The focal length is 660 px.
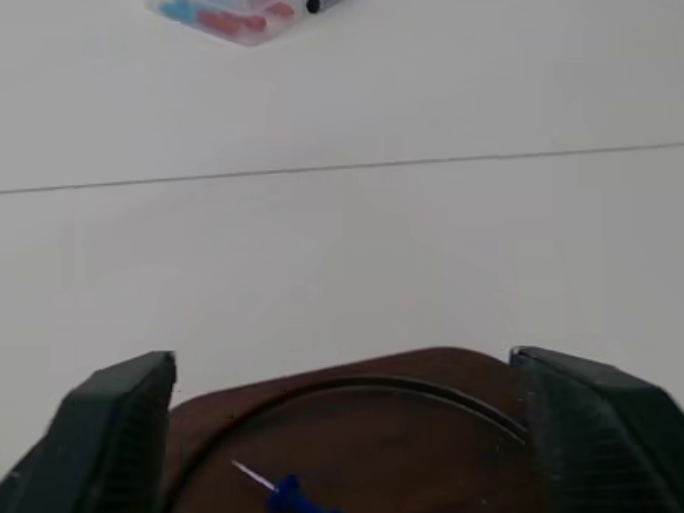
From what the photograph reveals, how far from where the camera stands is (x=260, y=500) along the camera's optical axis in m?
0.13

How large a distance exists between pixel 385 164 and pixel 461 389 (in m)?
0.10

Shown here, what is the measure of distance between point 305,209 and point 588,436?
14.7cm

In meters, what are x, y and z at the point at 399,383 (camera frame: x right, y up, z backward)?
(0.013, -0.030, -0.152)

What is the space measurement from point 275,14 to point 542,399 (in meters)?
0.26

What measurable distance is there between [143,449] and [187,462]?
0.07m

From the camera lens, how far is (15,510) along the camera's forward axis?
0.188ft

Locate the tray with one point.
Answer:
(486, 480)

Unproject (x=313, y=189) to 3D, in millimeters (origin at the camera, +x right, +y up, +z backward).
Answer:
(-10, 22, -223)

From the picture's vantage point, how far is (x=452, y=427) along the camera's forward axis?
5.64 inches

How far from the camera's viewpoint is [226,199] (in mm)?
217

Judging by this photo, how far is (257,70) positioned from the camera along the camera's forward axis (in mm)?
282

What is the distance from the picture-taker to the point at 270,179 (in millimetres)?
227

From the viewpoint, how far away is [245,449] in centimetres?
13.9

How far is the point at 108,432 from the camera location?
0.07 m
